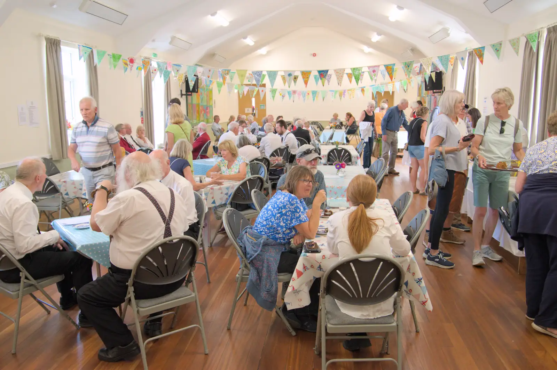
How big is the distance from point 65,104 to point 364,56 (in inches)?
486

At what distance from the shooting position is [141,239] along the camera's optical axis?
235cm

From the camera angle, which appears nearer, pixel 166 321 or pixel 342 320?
pixel 342 320

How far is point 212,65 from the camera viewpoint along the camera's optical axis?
14289 mm

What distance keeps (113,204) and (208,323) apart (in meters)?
1.21

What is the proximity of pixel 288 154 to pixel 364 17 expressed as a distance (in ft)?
21.0

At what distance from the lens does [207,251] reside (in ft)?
14.7

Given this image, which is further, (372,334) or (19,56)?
(19,56)

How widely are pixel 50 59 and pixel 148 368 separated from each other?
584cm

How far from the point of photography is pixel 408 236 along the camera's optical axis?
290 centimetres

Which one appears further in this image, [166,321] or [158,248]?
[166,321]

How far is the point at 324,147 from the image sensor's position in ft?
26.0

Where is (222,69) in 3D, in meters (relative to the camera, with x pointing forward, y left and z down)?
(9.80, 1.33, -2.76)

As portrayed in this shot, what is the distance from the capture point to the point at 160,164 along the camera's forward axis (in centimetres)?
276

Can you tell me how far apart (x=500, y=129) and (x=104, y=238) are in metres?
3.46

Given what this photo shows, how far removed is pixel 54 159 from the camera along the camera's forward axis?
6750mm

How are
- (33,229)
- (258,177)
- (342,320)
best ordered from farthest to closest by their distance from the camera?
(258,177) → (33,229) → (342,320)

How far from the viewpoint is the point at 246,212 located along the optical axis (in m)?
4.40

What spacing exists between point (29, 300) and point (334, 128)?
1119cm

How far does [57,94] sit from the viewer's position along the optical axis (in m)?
6.67

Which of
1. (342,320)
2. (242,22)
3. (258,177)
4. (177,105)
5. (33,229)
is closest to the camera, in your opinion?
(342,320)

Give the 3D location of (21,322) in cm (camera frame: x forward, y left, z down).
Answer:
(298, 188, 100)

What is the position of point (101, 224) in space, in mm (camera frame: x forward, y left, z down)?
(2221, 962, 216)
